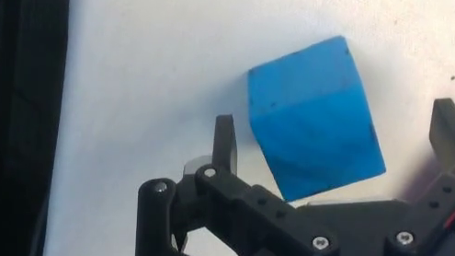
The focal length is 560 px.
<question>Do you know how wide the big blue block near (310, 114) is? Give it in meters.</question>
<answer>Somewhere near 0.049 m.</answer>
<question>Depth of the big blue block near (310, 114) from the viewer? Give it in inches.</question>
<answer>Approximately 9.2 in.</answer>
